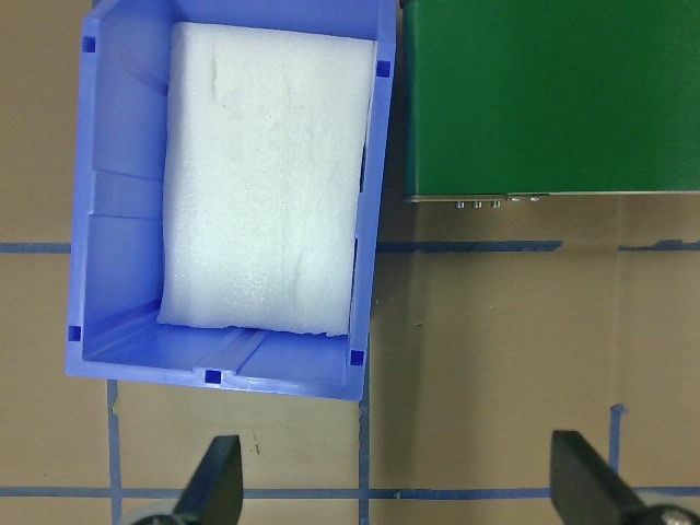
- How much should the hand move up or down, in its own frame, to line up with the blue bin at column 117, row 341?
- 1.0 inches down.
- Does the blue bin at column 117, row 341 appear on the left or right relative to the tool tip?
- Left.
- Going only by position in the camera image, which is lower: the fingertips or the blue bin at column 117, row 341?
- The fingertips.
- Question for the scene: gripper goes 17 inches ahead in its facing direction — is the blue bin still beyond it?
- No.
